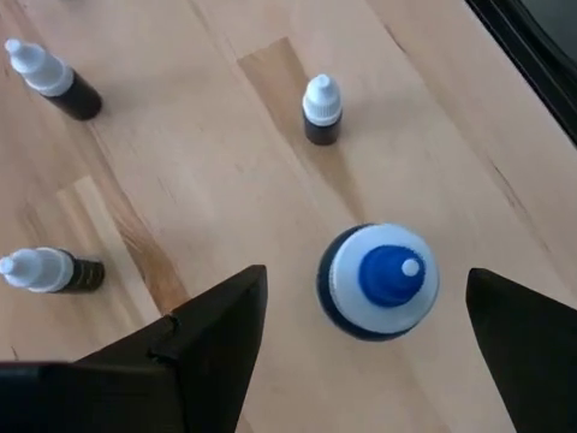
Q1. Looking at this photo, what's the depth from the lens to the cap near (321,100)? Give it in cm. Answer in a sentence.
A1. The distance between the lens and the cap near (321,100) is 16.3 cm.

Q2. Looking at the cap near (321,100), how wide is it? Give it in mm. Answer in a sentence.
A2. From the image, the width of the cap near (321,100) is estimated at 16 mm.

